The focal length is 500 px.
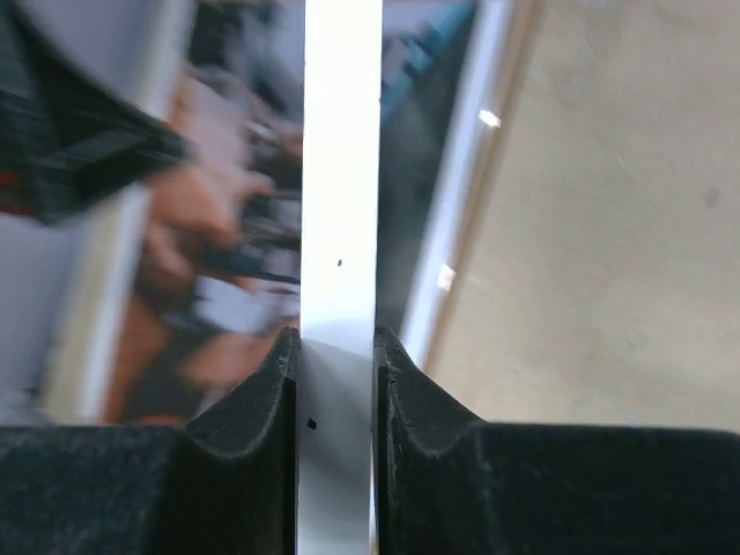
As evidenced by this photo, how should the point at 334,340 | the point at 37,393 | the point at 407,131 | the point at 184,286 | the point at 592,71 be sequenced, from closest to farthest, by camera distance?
1. the point at 334,340
2. the point at 592,71
3. the point at 407,131
4. the point at 184,286
5. the point at 37,393

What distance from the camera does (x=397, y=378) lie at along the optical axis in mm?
99

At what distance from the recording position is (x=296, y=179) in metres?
0.40

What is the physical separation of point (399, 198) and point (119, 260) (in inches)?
10.88

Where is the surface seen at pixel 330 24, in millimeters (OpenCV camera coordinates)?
(-10, -65, 129)

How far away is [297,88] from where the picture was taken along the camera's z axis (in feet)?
1.31

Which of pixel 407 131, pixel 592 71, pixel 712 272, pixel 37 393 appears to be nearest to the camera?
pixel 712 272

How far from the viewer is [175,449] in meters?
0.03

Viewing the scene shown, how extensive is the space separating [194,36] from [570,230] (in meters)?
0.36

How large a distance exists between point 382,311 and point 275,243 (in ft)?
0.34

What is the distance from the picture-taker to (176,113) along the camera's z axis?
1.450ft

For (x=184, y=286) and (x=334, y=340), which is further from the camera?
(x=184, y=286)

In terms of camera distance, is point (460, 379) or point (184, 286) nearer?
point (460, 379)

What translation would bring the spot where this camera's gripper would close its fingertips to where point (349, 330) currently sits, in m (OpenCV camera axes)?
(0.004, -0.004, -0.019)

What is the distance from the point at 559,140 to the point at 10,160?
11.89 inches

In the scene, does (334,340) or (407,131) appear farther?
(407,131)

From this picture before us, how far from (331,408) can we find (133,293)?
383 millimetres

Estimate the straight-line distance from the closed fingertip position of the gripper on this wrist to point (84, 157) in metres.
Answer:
0.14

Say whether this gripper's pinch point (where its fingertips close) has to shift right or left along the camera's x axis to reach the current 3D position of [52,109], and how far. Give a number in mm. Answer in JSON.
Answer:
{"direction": "left", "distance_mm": 115}

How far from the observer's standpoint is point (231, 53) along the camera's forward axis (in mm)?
424

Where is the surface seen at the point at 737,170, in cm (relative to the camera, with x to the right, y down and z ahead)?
(21.0, -6.1, 29.7)

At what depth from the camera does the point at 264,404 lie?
8.6 cm

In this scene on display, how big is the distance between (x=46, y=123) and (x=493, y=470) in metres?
0.22

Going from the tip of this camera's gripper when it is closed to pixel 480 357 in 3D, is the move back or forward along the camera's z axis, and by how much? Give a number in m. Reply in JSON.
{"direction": "forward", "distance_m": 0.191}

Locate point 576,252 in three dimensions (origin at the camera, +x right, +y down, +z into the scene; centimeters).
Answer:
(13.0, -1.6, 32.4)

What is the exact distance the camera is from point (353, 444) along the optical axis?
0.423ft

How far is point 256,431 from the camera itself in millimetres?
72
